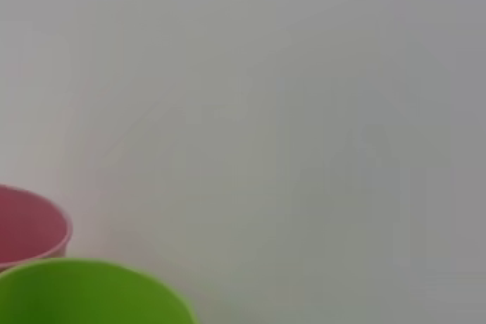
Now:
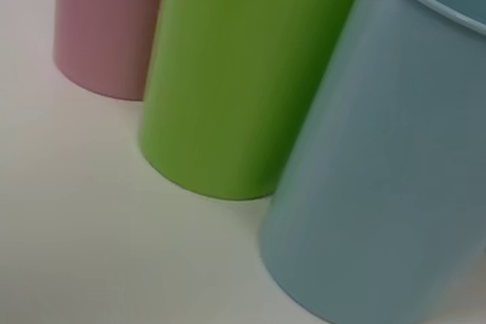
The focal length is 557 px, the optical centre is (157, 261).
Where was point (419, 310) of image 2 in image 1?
out of view
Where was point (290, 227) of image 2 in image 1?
out of view
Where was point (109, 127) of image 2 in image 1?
out of view
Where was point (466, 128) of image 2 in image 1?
out of view
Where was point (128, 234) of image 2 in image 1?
out of view
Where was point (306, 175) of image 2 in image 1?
out of view
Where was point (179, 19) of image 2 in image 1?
out of view
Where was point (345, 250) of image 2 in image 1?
out of view
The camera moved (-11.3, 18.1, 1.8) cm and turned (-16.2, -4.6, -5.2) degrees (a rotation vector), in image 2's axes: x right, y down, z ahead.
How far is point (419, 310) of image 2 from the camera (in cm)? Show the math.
Same point in image 1: out of view, so can't triangulate
Estimated depth ≈ 39.8 cm
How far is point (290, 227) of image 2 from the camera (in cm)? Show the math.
Same point in image 1: out of view, so can't triangulate
Estimated depth ≈ 40.4 cm
